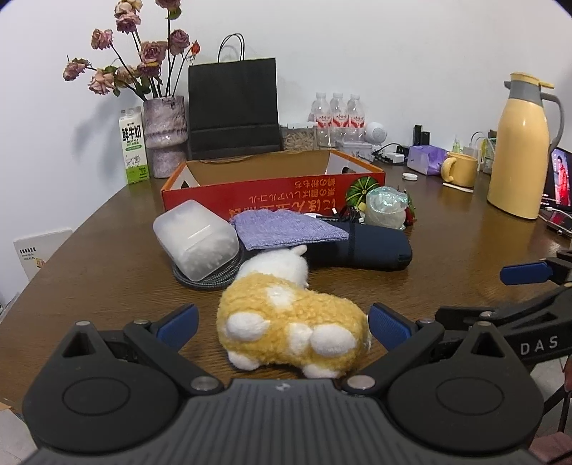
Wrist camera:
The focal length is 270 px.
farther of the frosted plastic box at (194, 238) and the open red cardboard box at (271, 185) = The open red cardboard box
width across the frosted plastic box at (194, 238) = 67 millimetres
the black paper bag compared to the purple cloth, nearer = The purple cloth
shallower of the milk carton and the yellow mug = The yellow mug
